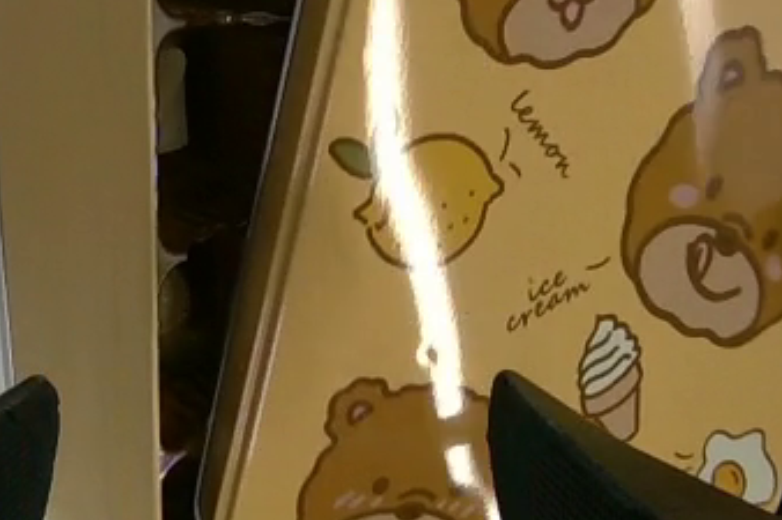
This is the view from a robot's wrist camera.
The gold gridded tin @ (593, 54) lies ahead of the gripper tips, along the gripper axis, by 7.7 centimeters.
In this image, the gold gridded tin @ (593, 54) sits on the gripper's right.
